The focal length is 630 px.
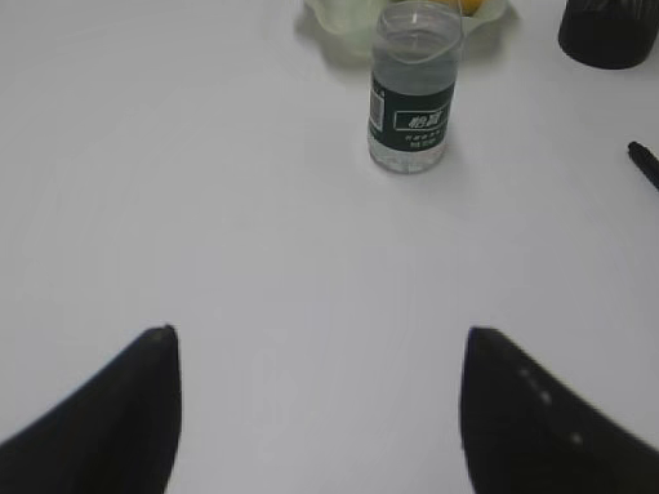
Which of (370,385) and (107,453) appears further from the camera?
(370,385)

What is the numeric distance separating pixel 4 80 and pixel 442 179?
397 mm

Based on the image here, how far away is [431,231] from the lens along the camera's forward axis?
0.445 meters

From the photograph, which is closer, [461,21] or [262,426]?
[262,426]

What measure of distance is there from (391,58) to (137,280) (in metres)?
0.222

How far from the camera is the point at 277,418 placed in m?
0.364

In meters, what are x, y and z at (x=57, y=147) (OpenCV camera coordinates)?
(-0.219, -0.080, 0.501)

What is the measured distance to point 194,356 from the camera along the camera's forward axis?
0.388 metres

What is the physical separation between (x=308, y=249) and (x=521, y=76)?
258 millimetres

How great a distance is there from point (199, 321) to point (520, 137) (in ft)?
0.938

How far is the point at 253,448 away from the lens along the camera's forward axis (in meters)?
0.354

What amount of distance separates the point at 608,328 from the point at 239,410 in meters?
0.227

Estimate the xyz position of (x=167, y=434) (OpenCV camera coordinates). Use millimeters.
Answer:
(-28, 32, 112)

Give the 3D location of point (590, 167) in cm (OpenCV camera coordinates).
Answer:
(19.4, -6.0, 48.1)

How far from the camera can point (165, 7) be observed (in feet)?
2.048

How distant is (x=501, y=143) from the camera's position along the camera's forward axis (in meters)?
0.497

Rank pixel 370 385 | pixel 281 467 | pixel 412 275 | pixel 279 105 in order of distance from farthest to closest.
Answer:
pixel 279 105
pixel 412 275
pixel 370 385
pixel 281 467

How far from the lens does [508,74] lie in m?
0.550

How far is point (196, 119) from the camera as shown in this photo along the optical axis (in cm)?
51.9

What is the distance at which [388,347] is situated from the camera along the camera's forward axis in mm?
391

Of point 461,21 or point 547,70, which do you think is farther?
point 547,70

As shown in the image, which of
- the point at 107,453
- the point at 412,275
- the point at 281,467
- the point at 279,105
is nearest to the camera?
the point at 107,453

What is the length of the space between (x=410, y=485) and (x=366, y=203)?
19.6 cm
